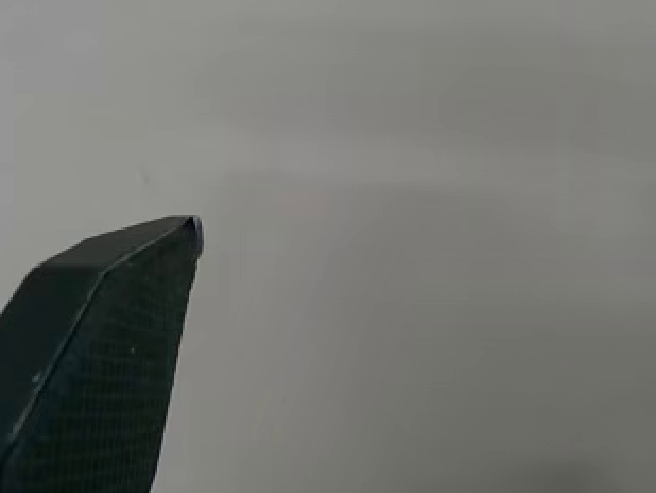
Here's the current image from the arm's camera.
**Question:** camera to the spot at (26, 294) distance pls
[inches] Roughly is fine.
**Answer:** 3 inches

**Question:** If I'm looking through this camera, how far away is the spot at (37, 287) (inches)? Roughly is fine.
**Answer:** 3 inches

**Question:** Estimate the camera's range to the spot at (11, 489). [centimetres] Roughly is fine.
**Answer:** 6 centimetres

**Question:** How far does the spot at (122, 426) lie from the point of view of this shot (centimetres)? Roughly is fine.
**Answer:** 8 centimetres

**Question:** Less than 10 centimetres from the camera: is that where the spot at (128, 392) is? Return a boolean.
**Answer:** true

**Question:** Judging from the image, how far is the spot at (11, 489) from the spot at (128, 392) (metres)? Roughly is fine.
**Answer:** 0.02 metres

